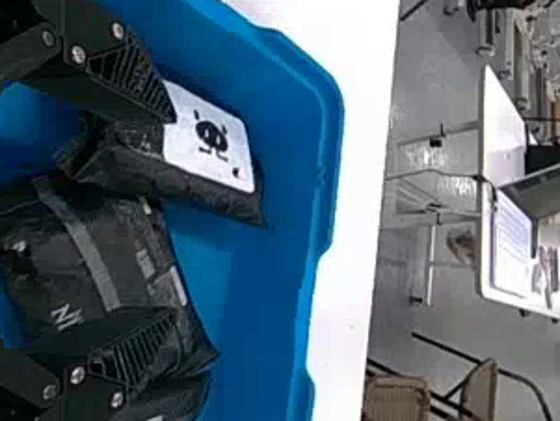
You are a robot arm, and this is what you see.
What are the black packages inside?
The black packages are in a blue bin.

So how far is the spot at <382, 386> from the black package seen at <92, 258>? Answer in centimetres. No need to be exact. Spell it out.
One hundred three centimetres

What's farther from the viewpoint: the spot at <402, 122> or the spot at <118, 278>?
The spot at <402, 122>

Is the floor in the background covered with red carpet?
No, it's grey.

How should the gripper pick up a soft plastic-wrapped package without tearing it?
Grip it gently but firmly and lift slowly.

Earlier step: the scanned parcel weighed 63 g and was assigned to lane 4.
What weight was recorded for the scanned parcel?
63 g

